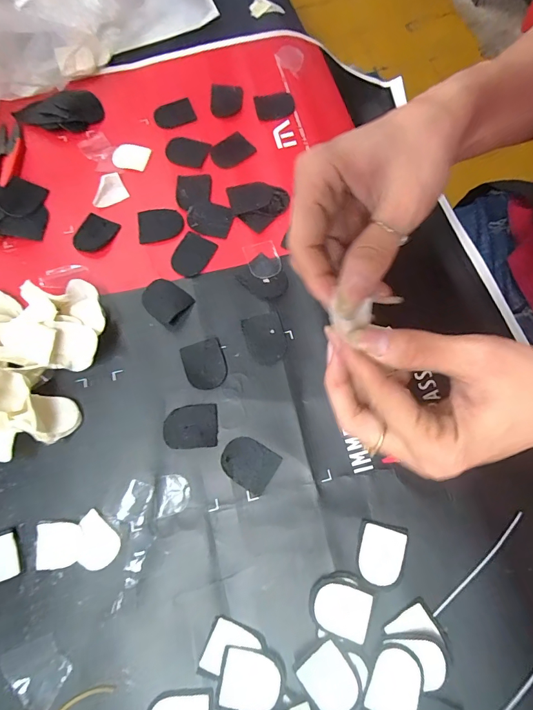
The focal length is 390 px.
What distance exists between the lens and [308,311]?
273 millimetres

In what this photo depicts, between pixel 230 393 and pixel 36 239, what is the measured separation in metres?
0.192

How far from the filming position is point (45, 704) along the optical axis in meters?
0.213

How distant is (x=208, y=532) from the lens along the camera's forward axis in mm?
237

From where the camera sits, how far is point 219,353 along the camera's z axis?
0.265m

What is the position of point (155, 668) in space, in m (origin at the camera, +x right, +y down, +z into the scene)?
(-0.059, 0.167, 0.216)

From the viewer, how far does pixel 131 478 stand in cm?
24.6

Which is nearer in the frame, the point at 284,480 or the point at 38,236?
the point at 284,480

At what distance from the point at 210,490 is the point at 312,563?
7.3 centimetres

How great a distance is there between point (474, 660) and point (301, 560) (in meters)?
0.103

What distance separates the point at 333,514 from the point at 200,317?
15.5 centimetres

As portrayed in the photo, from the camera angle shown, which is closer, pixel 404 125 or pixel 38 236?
pixel 404 125

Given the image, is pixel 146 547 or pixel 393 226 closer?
pixel 393 226

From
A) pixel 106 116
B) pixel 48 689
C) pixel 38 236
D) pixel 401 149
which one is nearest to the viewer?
pixel 401 149

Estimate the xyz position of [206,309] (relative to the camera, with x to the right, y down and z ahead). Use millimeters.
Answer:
(-43, -33, 277)

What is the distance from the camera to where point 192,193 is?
303mm

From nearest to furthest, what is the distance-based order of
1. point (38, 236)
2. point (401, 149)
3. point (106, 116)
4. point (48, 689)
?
point (401, 149) < point (48, 689) < point (38, 236) < point (106, 116)

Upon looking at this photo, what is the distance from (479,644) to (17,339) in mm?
321

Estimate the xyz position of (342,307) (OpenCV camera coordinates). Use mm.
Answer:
(38, -24, 192)

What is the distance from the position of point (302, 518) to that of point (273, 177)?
25.0 cm

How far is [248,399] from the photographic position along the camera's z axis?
0.843ft

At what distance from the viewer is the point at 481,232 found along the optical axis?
369mm

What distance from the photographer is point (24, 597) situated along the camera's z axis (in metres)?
0.229
